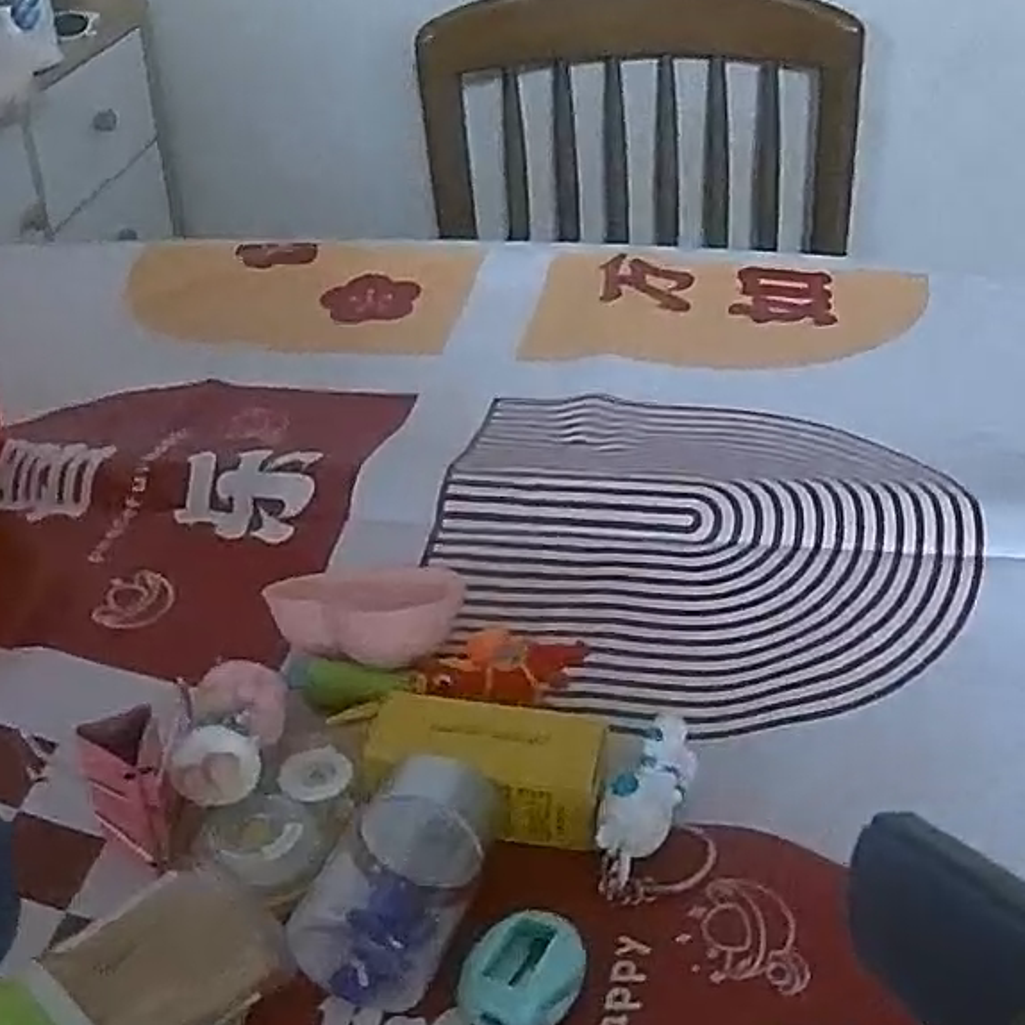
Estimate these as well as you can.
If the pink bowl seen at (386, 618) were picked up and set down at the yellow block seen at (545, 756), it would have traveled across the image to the right.
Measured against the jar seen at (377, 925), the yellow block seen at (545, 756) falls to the right in the image.
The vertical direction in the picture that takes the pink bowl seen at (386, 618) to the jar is down.
